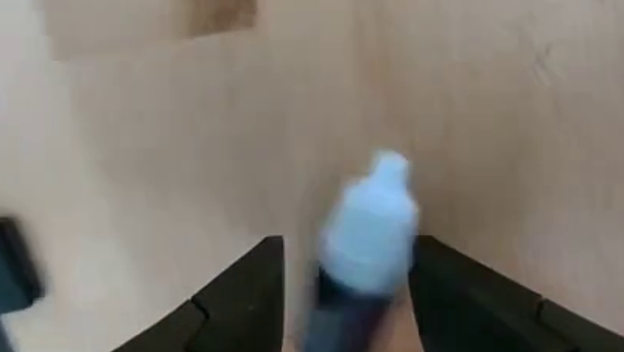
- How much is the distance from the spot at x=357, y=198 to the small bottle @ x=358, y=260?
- 0.013 metres
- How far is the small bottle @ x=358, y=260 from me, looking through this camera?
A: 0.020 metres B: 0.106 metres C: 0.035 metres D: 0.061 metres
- B
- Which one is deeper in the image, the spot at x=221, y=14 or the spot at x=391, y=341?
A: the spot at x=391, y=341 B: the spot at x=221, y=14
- A
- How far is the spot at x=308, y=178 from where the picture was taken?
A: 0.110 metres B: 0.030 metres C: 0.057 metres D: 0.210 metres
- A
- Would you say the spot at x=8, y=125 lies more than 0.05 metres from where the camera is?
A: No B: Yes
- B
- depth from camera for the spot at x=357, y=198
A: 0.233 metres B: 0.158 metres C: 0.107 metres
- C
